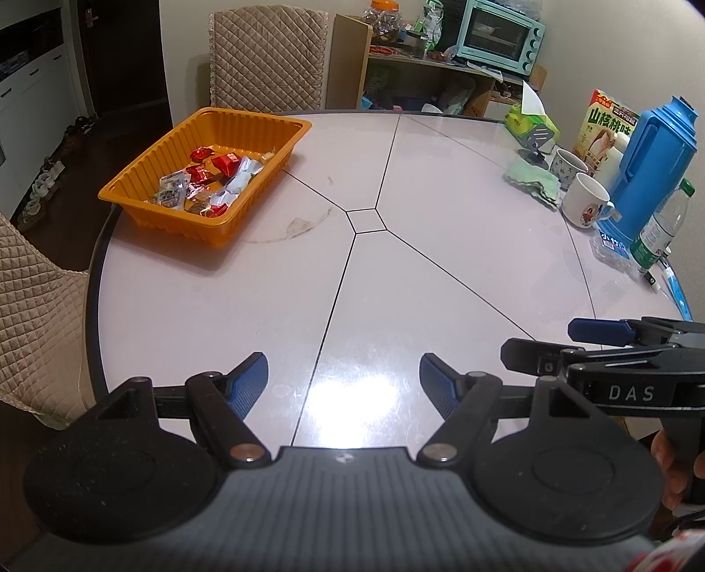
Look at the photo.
The z-distance from the camera to point <539, 43> is 100 centimetres.
Of point <457, 302> and point <149, 88>, the more remote from the camera is point <149, 88>.
Seen from the camera, of point <474, 107> and point <88, 362> the further one is point <474, 107>.
Point <570, 146> appears at a camera distance of 108 centimetres.
Point <480, 42> is at a depth of 102 centimetres.
